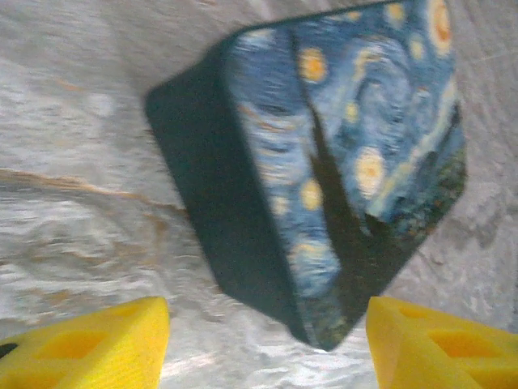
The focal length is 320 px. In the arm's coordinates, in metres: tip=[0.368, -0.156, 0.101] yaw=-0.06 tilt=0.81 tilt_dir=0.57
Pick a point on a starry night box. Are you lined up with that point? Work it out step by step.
Starry night box: pixel (310, 139)
Where the gripper would land, going straight down: (157, 264)
Error right in the image ~ 0.029 m
Error up in the image ~ 0.055 m
Image right, in the arm's axes = (cos(yaw), sin(yaw)) = (cos(-0.06), sin(-0.06)) = (0.998, -0.060)
Image up, in the arm's axes = (-sin(yaw), cos(yaw)) = (0.060, 0.998)
Move = error right * image right + error up * image up = 0.029 * (0.998, -0.060) + 0.055 * (0.060, 0.998) = (0.032, 0.053) m
Goal = tip + move = (0.368, -0.156) + (0.032, 0.053) = (0.400, -0.103) m
Length of the move = sqrt(0.032**2 + 0.053**2) = 0.062 m
Lined up (within 0.02 m)? 0.062 >= 0.02, so no
